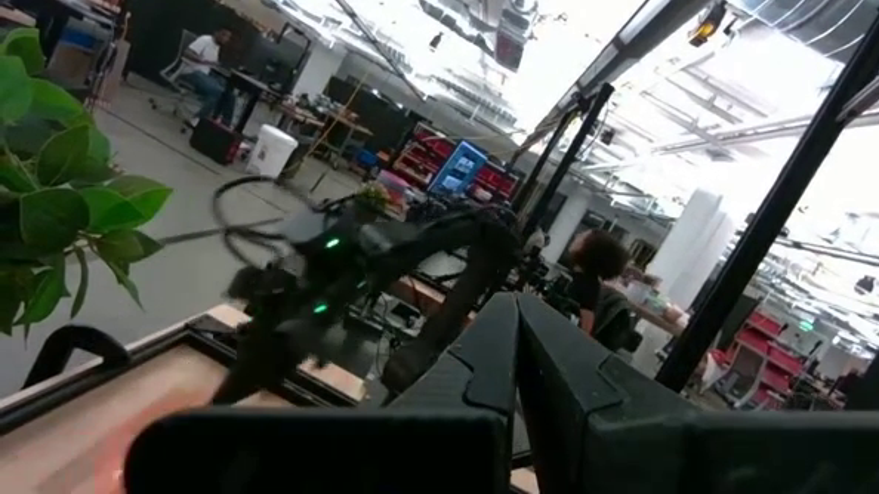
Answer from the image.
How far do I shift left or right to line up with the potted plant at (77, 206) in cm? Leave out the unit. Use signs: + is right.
-18.7
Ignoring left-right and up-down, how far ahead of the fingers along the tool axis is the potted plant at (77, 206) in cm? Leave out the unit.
10.4
